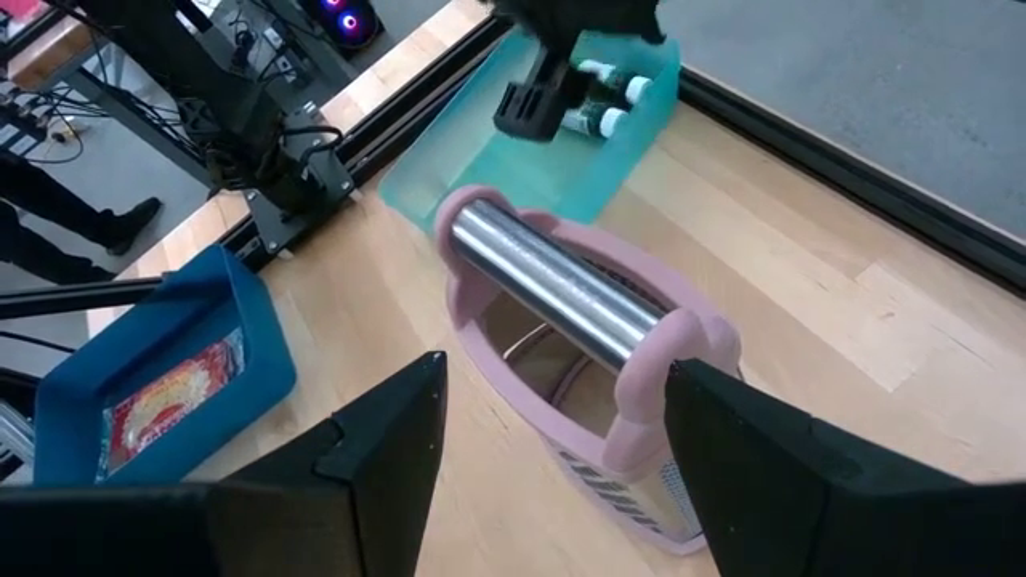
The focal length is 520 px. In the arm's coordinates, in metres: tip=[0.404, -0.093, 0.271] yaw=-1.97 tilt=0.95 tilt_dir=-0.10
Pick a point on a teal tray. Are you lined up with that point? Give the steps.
Teal tray: pixel (550, 165)
Spot straight below the gripper: (635, 453)
Offset right in the image ≈ -0.082 m
Offset up in the image ≈ 0.326 m
Image right, in the arm's axes = (cos(yaw), sin(yaw)) = (cos(-1.97), sin(-1.97)) = (-0.389, -0.921)
Image up, in the arm's axes = (-sin(yaw), cos(yaw)) = (0.921, -0.389)
Move = offset right × image right + offset up × image up = -0.082 × (-0.389, -0.921) + 0.326 × (0.921, -0.389) = (0.332, -0.051) m
Goal = tip + move = (0.404, -0.093) + (0.332, -0.051) = (0.736, -0.144) m
Distance to move = √(0.332² + (-0.051)²) = 0.336 m
Lined up (within 0.02 m)? 0.336 ≥ 0.02, so no
